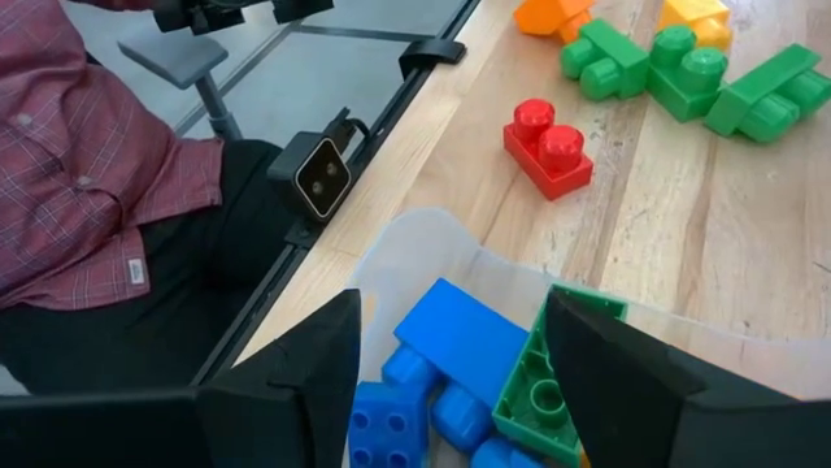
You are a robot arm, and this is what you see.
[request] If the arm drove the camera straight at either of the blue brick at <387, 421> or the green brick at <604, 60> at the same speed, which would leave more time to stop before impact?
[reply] The green brick
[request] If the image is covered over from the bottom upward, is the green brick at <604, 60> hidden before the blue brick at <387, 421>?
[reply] No
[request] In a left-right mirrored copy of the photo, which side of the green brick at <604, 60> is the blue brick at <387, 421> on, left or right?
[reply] Right
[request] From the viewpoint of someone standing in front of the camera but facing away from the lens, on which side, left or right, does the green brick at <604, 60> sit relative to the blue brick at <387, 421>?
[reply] Right
